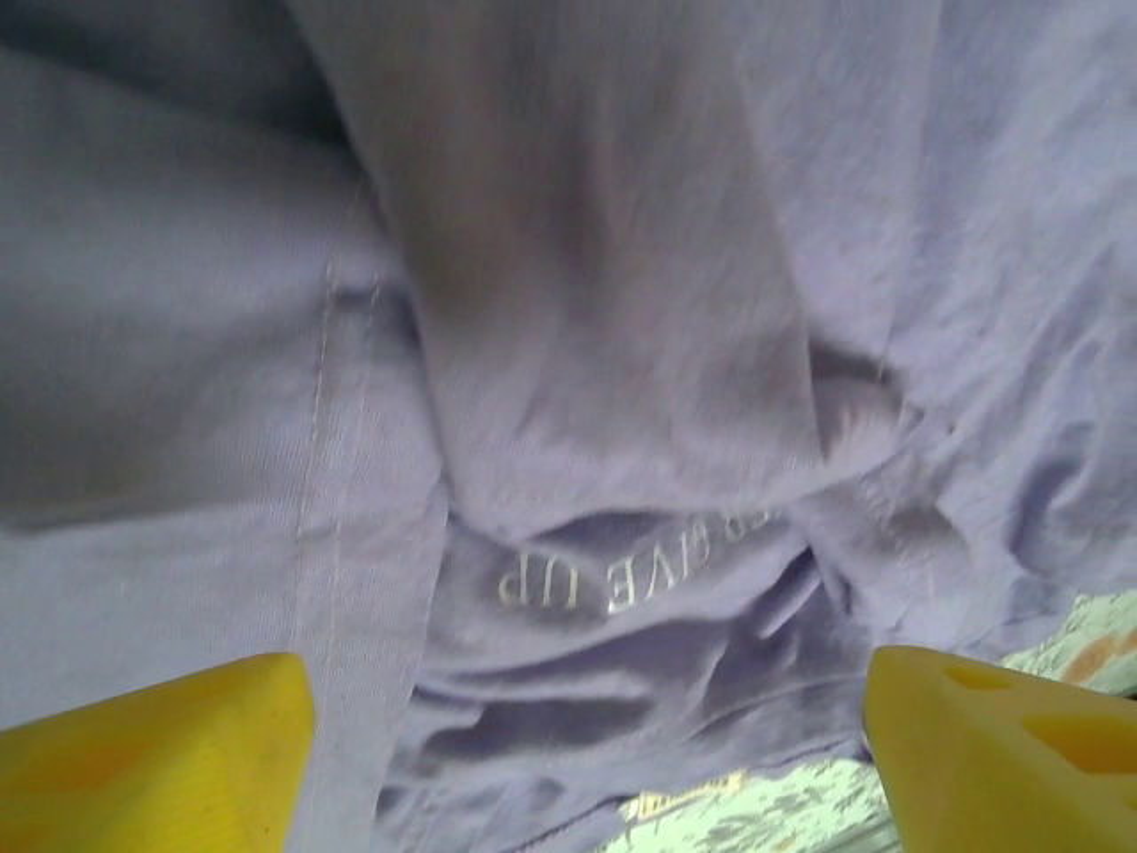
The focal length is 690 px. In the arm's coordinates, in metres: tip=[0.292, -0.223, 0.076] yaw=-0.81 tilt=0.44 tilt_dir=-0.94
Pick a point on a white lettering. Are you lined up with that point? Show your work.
White lettering: at (620, 573)
Spot straight below the gripper: (477, 497)
Offset right in the picture ≈ 0.033 m
Offset up in the picture ≈ -0.036 m
Picture right, in the arm's axes = (cos(yaw), sin(yaw)) = (cos(-0.81), sin(-0.81)) = (0.689, -0.724)
Picture up, in the arm's axes = (-sin(yaw), cos(yaw)) = (0.724, 0.689)
Move = offset right * picture right + offset up * picture up = 0.033 * (0.689, -0.724) + (-0.036) * (0.724, 0.689) = (-0.003, -0.049) m
Target = tip + move = (0.292, -0.223) + (-0.003, -0.049) = (0.289, -0.272) m
Distance to move = sqrt((-0.003)^2 + (-0.049)^2) = 0.049 m
Lined up (within 0.02 m)? 0.049 >= 0.02, so no
